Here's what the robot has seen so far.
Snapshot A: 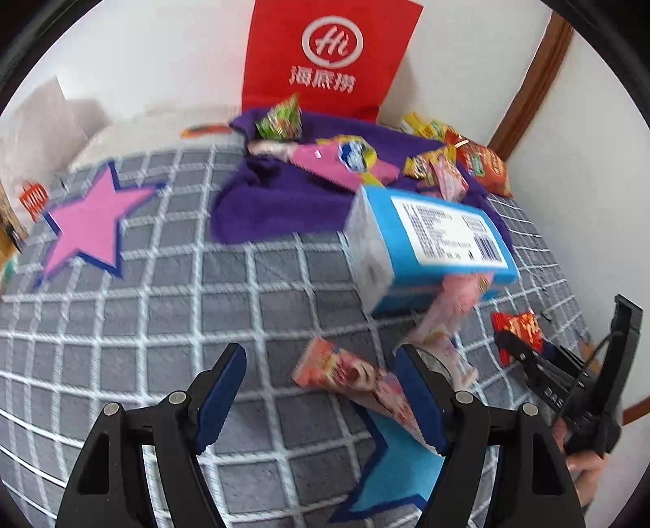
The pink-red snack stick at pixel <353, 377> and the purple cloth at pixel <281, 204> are 13.9 centimetres apart.
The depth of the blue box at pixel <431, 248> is 16.2 centimetres.
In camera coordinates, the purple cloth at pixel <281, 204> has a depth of 19.0 centimetres.
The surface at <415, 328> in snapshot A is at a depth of 19.0 centimetres.
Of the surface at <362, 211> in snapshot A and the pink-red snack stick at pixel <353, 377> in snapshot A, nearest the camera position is the pink-red snack stick at pixel <353, 377> in snapshot A.
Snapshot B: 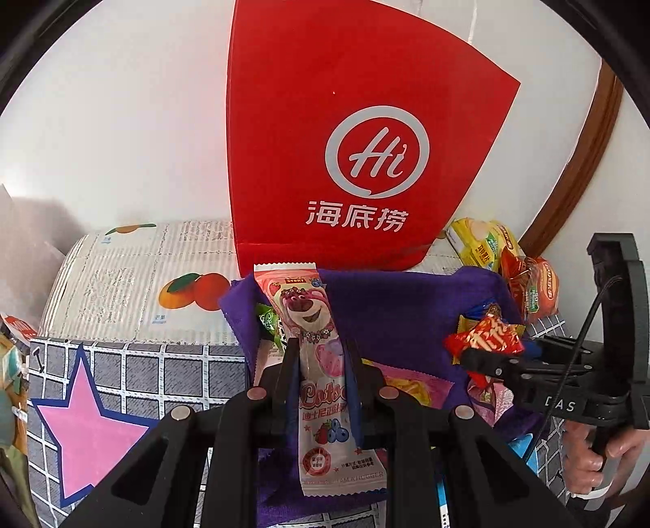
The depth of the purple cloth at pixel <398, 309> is 26.4 centimetres.
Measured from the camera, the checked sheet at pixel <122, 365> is 16.8 centimetres away.
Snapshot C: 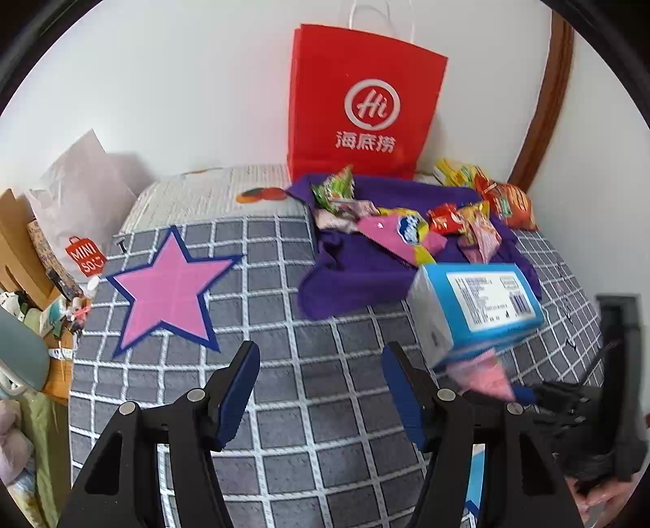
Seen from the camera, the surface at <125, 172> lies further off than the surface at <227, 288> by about 10.8 centimetres.
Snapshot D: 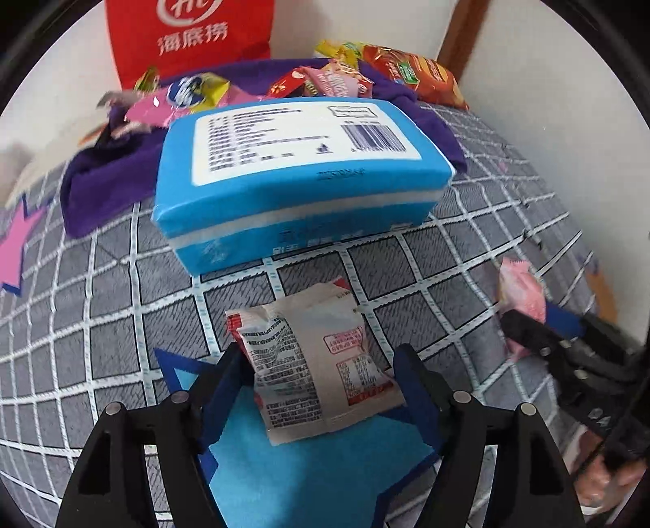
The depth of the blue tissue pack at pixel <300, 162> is 9.7 centimetres.
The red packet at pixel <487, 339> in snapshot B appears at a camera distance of 17.5 centimetres.
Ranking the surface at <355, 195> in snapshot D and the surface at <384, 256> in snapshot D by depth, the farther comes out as the surface at <384, 256> in snapshot D.
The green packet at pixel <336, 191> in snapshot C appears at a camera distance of 30.3 centimetres.
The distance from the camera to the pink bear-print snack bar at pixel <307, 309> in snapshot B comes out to 13.3 centimetres.
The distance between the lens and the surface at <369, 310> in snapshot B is 25.5 centimetres.
